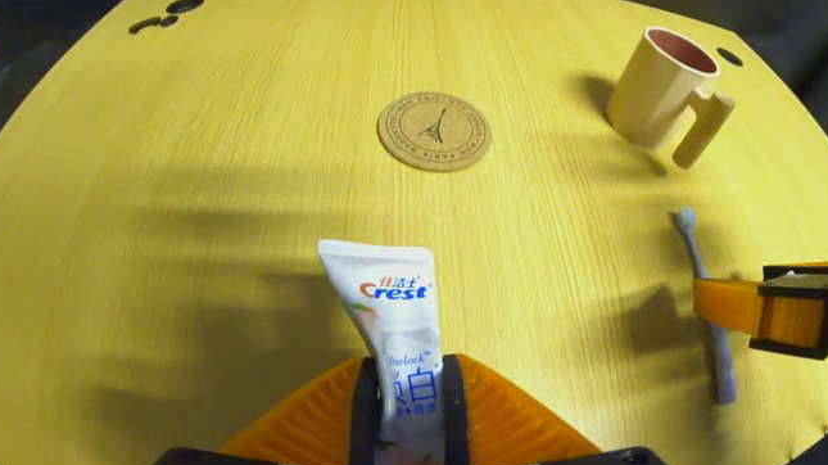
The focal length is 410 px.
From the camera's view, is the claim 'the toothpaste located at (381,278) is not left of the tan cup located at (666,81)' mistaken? Yes.
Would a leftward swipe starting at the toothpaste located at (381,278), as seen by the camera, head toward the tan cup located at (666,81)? No.
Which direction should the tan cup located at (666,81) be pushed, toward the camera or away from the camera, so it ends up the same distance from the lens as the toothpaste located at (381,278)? Toward the camera.
